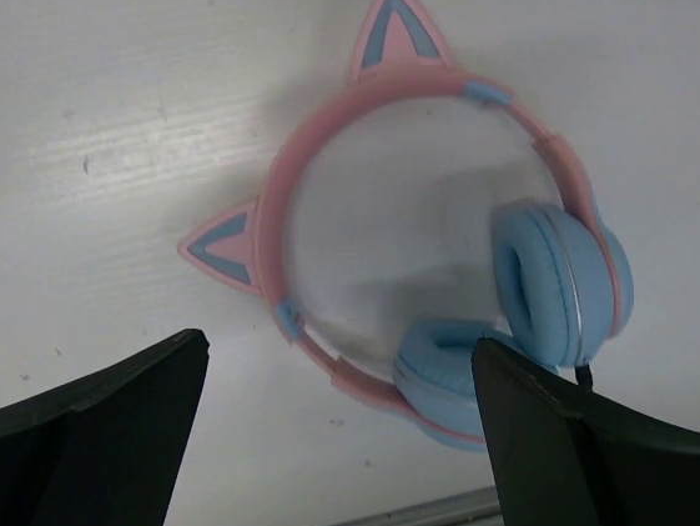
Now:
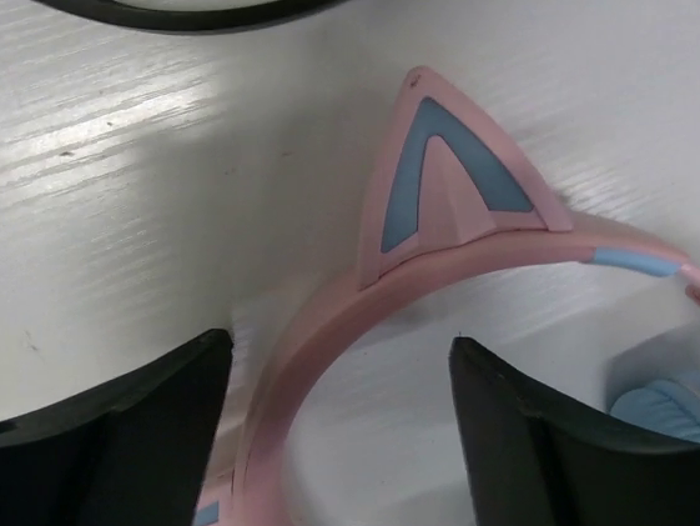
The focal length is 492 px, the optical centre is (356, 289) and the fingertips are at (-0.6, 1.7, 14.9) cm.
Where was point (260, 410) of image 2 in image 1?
[280, 158]
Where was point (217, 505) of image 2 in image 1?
[245, 217]
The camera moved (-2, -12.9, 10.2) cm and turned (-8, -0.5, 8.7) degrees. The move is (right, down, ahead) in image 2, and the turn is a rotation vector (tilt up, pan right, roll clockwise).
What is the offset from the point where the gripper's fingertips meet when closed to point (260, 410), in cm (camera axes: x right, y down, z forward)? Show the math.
Same point in image 1: (280, 158)
Lens distortion: small
Corrected for the turn = (280, 158) rotated by (8, 0.5, -8.7) degrees = (256, 95)
Parallax in y = 95 - 410 = -315 px
Pixels from centre = 95 - 289 = -194 px
Depth = (focal length * move down - pixels from centre * move ahead) / parallax = (492 * (-12.9) - (-194) * 10.2) / (-315) = (-6346.8 - (-1978.8)) / (-315) = -4368 / (-315) = 13.9 cm
Right of the camera = (x - centre x) * depth / focal length = (260 - 356) * 13.9 / 492 = -2.7 cm
Down from the camera = (y - centre y) * depth / focal length = (410 - 289) * 13.9 / 492 = 3.4 cm
Offset = (right, down, depth) - fingertips = (-2.7, 3.4, 13.9) - (-0.6, 1.7, 14.9) = (-2.1, 1.7, -1.0) cm
Between the fingers? maybe
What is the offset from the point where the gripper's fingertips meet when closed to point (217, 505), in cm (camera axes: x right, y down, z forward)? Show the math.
Same point in image 1: (245, 217)
Lens distortion: small
Corrected for the turn = (245, 217) rotated by (8, 0.5, -8.7) degrees = (231, 163)
Parallax in y = 163 - 505 = -342 px
Pixels from centre = 163 - 289 = -126 px
Depth = (focal length * move down - pixels from centre * move ahead) / parallax = (492 * (-12.9) - (-126) * 10.2) / (-342) = (-6346.8 - (-1285.2)) / (-342) = -5061.6 / (-342) = 14.8 cm
Right of the camera = (x - centre x) * depth / focal length = (217 - 356) * 14.8 / 492 = -4.2 cm
Down from the camera = (y - centre y) * depth / focal length = (505 - 289) * 14.8 / 492 = 6.5 cm
Offset = (right, down, depth) - fingertips = (-4.2, 6.5, 14.8) - (-0.6, 1.7, 14.9) = (-3.6, 4.8, -0.1) cm
Between the fingers? no
